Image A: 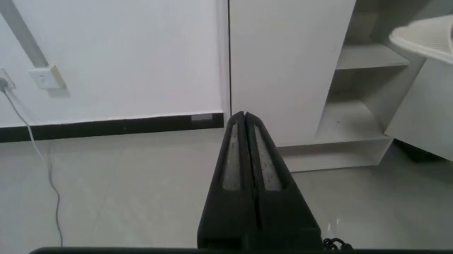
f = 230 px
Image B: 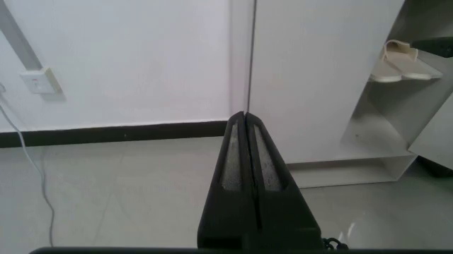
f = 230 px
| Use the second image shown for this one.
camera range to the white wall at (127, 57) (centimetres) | 70.5 |
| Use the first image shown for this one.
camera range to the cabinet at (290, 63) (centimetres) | 55.0 |
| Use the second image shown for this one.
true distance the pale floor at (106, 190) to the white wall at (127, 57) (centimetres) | 43.9 |
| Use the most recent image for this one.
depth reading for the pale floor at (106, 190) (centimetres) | 76.0 |
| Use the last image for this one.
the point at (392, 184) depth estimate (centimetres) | 80.2 |
